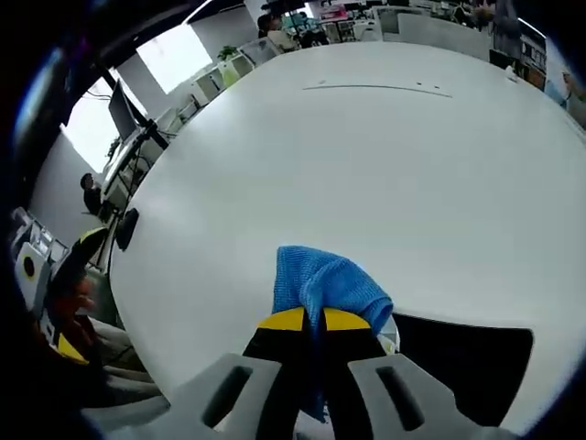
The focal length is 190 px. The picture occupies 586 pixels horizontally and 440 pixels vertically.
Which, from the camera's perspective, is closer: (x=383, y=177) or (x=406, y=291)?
(x=406, y=291)

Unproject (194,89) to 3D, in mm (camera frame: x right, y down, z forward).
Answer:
(-2421, -2991, 3022)

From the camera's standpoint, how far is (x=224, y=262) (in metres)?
0.185

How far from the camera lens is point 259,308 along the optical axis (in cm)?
15.1

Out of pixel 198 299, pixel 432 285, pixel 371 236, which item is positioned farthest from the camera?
pixel 198 299

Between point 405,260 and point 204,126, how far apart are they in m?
0.550

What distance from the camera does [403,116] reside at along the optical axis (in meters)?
0.210

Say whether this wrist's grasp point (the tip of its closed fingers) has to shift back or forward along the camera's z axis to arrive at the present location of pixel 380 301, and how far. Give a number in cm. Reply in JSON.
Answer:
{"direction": "back", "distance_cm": 2.5}

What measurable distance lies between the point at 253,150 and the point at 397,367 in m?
0.292

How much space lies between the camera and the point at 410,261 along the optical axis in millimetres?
130

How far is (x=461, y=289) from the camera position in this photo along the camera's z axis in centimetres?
10.4

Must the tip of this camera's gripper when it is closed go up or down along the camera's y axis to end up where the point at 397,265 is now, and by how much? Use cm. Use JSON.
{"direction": "up", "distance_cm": 2.3}

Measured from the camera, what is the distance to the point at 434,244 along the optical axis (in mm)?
129

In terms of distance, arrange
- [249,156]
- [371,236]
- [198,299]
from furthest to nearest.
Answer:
[249,156] → [198,299] → [371,236]

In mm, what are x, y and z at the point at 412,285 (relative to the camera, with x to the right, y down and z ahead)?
(81, 46, 121)

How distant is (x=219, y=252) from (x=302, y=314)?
0.134m

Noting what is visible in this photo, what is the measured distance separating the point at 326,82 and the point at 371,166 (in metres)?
0.284

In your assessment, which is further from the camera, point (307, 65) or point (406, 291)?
point (307, 65)

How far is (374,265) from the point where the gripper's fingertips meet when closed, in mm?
50

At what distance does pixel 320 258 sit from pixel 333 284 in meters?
0.019

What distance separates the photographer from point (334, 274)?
0.368 ft

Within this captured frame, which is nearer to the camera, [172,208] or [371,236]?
[371,236]

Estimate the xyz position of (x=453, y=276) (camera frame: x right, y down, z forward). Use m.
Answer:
(0.117, 0.041, 0.111)

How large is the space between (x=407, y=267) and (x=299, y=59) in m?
0.781

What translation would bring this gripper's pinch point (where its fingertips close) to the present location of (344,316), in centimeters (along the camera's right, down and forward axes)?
(1.1, -0.5, -3.4)

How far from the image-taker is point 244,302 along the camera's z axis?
15.7cm

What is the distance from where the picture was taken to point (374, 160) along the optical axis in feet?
0.614
